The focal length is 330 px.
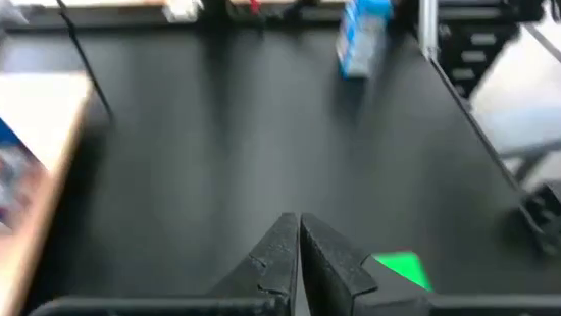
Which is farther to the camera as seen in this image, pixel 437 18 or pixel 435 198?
pixel 437 18

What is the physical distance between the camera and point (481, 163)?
43.4 centimetres

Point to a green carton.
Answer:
(403,268)

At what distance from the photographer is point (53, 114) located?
0.373 metres

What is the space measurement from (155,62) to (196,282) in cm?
36.4

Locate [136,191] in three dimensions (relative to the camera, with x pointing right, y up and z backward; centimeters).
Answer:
(-16.7, -3.8, -37.4)

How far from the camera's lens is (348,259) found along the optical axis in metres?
0.072

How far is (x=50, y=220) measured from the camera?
1.128 ft

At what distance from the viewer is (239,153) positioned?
16.50 inches

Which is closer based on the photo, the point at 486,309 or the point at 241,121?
the point at 486,309

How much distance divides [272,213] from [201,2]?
0.410m

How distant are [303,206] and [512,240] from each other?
23.2 centimetres

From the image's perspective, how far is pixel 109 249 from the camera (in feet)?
1.078

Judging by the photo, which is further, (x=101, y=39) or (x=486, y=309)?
(x=101, y=39)

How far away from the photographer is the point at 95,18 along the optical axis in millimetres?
575

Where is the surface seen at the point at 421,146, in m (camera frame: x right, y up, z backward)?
(0.188, 0.015, -0.447)

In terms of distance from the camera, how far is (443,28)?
65.1 centimetres

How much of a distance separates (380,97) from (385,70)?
69 mm
